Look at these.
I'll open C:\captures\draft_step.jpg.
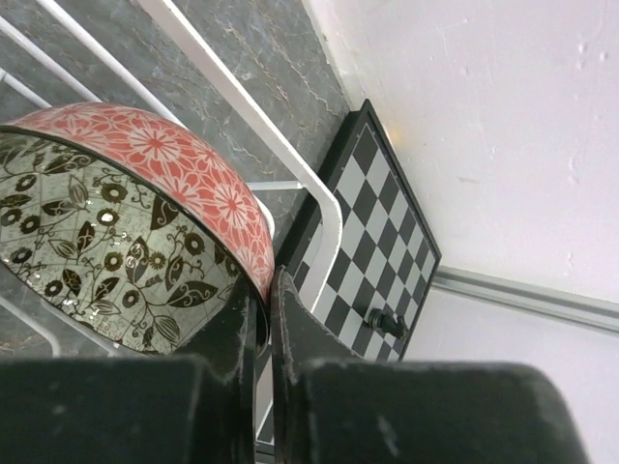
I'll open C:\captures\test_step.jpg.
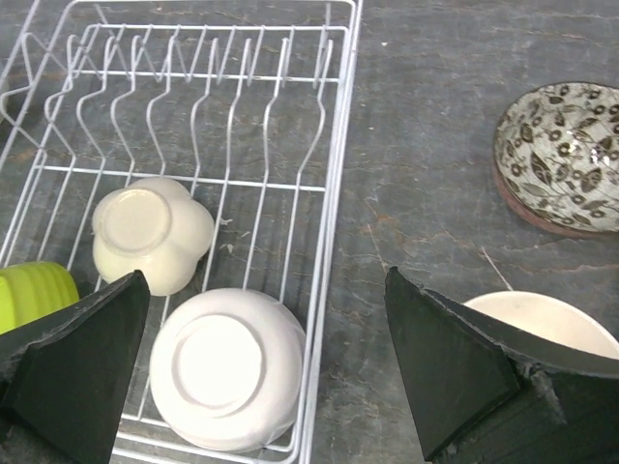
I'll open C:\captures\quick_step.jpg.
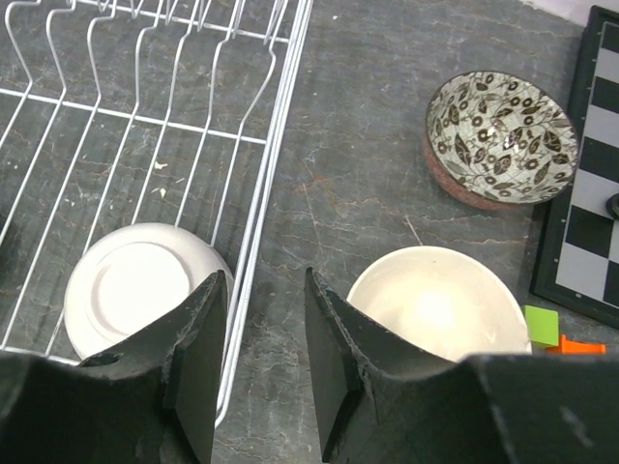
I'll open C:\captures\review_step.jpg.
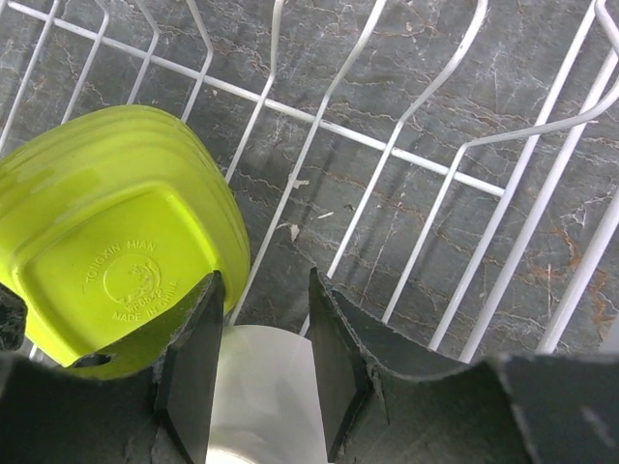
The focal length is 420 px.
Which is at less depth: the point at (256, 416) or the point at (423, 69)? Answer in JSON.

{"answer": "point at (256, 416)"}

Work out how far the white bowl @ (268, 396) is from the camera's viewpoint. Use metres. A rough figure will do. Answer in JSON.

{"answer_m": 0.15}

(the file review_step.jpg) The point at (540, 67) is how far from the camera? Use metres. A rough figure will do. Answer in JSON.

{"answer_m": 0.20}

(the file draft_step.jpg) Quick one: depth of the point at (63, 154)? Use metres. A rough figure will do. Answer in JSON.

{"answer_m": 0.14}

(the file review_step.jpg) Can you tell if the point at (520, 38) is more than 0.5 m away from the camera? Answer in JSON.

{"answer": false}

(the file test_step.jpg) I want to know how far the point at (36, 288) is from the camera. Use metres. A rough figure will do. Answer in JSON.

{"answer_m": 0.28}

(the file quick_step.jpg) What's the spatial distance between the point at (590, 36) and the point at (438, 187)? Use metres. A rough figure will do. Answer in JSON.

{"answer_m": 0.23}

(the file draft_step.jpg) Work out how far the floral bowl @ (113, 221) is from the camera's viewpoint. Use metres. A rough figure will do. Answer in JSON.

{"answer_m": 0.17}

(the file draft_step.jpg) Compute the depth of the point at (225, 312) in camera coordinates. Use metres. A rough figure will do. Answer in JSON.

{"answer_m": 0.10}

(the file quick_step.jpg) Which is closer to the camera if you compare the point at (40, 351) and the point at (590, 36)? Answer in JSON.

{"answer": "point at (40, 351)"}

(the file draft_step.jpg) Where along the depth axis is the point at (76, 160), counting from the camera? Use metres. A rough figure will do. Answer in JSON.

{"answer_m": 0.15}

